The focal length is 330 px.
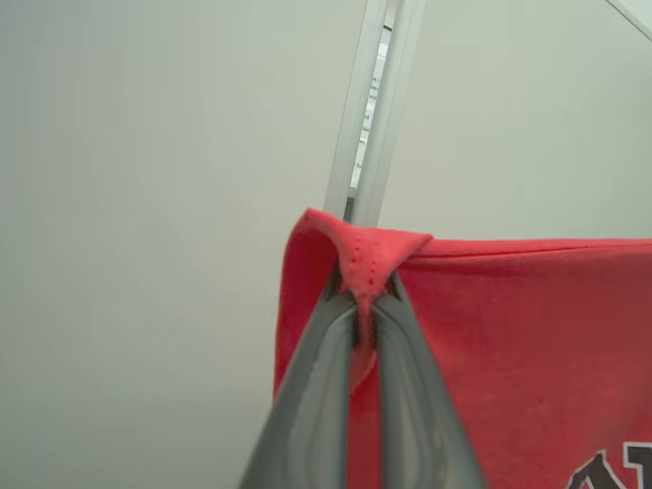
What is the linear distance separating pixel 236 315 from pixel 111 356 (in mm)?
136

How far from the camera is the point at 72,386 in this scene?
0.367 m

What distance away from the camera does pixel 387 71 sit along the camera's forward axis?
446 millimetres

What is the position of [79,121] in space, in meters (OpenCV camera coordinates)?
(-0.250, -0.125, 0.342)

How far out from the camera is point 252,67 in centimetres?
38.9

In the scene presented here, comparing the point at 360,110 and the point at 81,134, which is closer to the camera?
the point at 81,134

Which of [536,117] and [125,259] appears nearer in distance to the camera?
[125,259]

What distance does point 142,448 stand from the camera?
395 mm

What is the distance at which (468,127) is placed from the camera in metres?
0.493

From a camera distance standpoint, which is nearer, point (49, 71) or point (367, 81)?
point (49, 71)

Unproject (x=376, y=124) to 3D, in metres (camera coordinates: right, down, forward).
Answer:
(0.071, -0.169, 0.455)

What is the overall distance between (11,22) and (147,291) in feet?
0.968

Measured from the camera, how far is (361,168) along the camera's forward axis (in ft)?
1.510

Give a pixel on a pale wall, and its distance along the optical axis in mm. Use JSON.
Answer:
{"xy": [87, 203], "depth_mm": 353}

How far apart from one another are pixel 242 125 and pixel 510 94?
0.426 m

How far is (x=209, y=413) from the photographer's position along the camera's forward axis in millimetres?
413

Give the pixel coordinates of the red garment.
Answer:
(564, 326)

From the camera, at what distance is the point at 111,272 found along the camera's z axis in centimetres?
36.6

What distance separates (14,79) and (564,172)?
2.546ft
